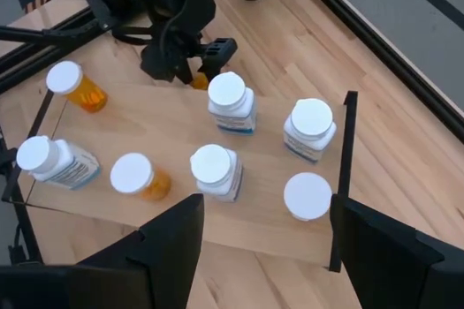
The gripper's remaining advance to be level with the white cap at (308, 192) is 147 mm.
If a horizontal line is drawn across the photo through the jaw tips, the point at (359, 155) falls above it.
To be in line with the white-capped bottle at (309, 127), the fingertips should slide 52 mm to the right.
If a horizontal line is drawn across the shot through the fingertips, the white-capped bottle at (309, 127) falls above it.
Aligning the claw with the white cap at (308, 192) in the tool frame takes 50 mm to the right and 74 mm down.
